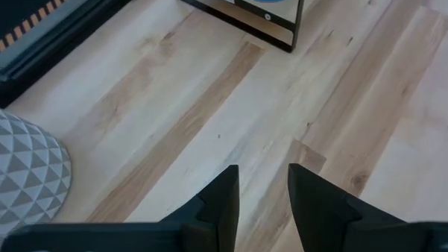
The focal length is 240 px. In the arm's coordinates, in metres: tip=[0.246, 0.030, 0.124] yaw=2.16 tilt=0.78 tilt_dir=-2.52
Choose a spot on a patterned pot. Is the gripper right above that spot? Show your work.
Patterned pot: at (35, 164)
Where the gripper would land: (256, 211)
Offset right in the picture ~ -0.199 m
Offset up in the picture ~ 0.035 m
Picture right, in the arm's axes = (cos(yaw), sin(yaw)) = (cos(2.16), sin(2.16)) = (-0.556, 0.831)
Picture up, in the arm's axes = (-sin(yaw), cos(yaw)) = (-0.831, -0.556)
Move = offset right * picture right + offset up * picture up = -0.199 * (-0.556, 0.831) + 0.035 * (-0.831, -0.556) = (0.082, -0.185) m
Goal = tip + move = (0.246, 0.030) + (0.082, -0.185) = (0.328, -0.155) m
Distance to move = sqrt(0.082**2 + (-0.185)**2) = 0.202 m
Lined up (within 0.02 m)? 0.202 >= 0.02, so no
